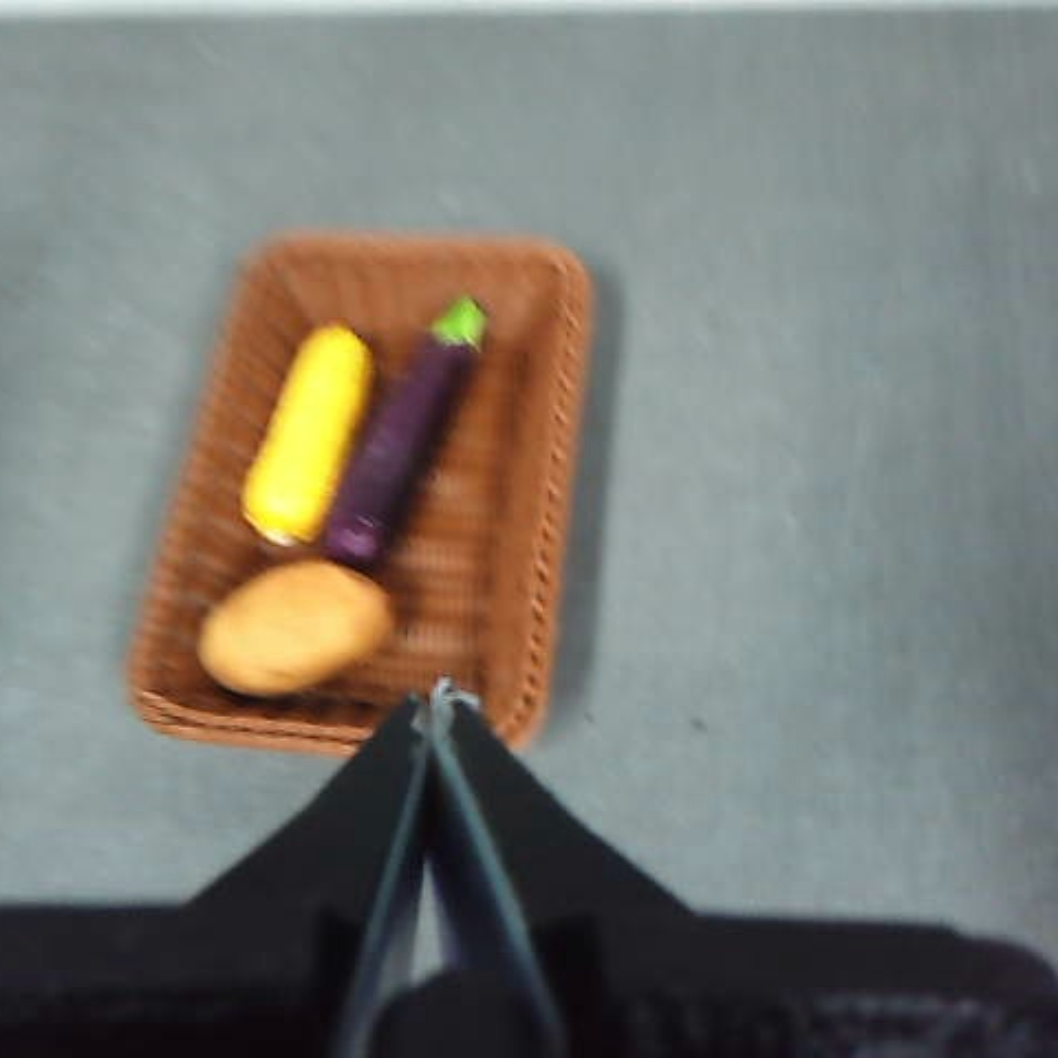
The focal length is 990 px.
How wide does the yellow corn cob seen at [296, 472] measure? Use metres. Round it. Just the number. 0.05
